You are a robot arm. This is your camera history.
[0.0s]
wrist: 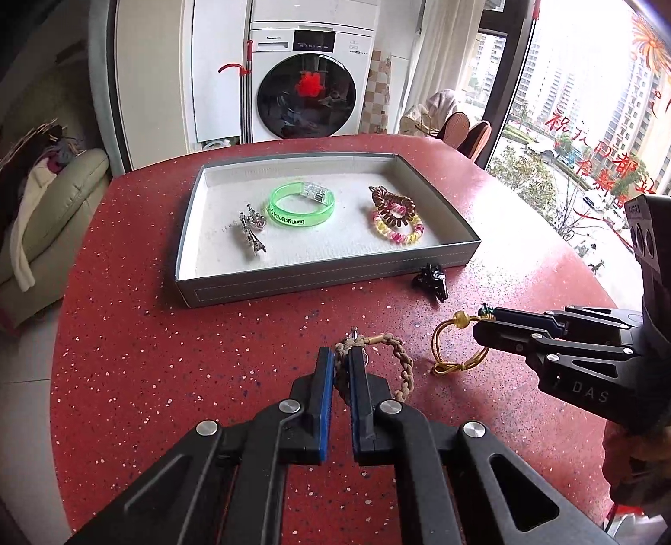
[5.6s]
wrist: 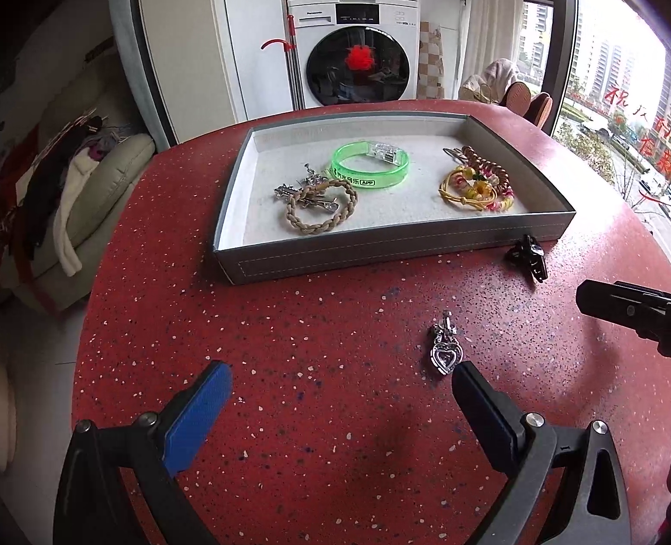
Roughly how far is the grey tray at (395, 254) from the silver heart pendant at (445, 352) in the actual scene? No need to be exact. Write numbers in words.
Seven centimetres.
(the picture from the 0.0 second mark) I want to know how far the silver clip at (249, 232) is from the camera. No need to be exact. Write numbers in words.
Twenty-five centimetres.
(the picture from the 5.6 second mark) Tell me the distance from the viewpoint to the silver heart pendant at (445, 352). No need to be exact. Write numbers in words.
Thirteen centimetres.
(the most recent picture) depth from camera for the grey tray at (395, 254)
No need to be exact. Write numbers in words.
Seventeen centimetres.
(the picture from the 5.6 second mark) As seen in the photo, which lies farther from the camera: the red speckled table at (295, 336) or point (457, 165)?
Point (457, 165).
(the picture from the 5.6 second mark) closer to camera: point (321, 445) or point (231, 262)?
Point (321, 445).
